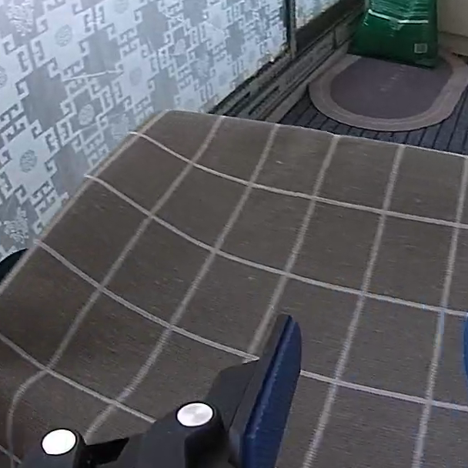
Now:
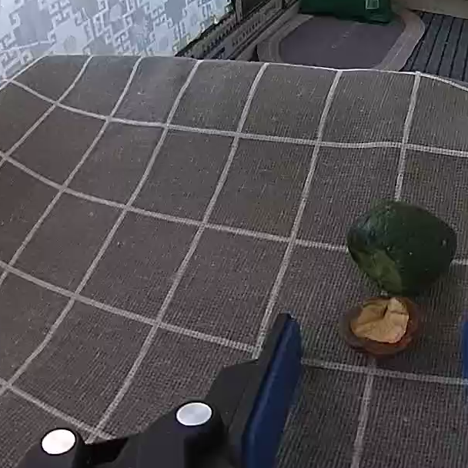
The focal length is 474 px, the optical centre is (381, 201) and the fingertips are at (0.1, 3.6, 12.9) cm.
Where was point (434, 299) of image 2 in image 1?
out of view
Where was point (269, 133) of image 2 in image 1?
[412, 213]
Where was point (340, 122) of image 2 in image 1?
out of view
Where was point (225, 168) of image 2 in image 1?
[376, 241]
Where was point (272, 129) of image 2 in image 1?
[415, 210]
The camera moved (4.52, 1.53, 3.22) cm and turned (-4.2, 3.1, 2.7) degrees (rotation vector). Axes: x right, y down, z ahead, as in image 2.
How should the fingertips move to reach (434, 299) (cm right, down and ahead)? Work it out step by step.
In image 1: out of view, so can't triangulate
Estimated depth ~ 13.5 cm
Right of the camera = (x - centre x) * depth / focal length = (434 - 381) * 13.5 / 474 = 1.5 cm
Down from the camera = (y - centre y) * depth / focal length = (299 - 201) * 13.5 / 474 = 2.8 cm
From the fingertips = (right, down, depth) - fingertips = (1.5, 2.8, 13.5) - (0.1, 3.6, 12.9) = (1.4, -0.8, 0.6) cm
Between the fingers? maybe
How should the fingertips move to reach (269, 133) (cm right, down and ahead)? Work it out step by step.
In image 1: (412, 213)
Lens distortion: small
Corrected for the turn = (412, 213) rotated by (4.2, -3.1, -2.7) degrees = (386, 177)
Shift in x = 386 - 269 = 117 px
Pixels from centre = 386 - 381 = 5 px
Depth = (focal length * move right - pixels from centre * move ahead) / shift = (474 * 4.52 - 5 * 3.22) / 117 = (2142.48 - 16.1) / 117 = 2126.38 / 117 = 18.2 cm
Right of the camera ~ -4.4 cm
Down from the camera ~ -2.7 cm
From the fingertips = (right, down, depth) - fingertips = (-4.4, -2.7, 18.2) - (0.1, 3.6, 12.9) = (-4.5, -6.3, 5.3) cm
Between the fingers? no
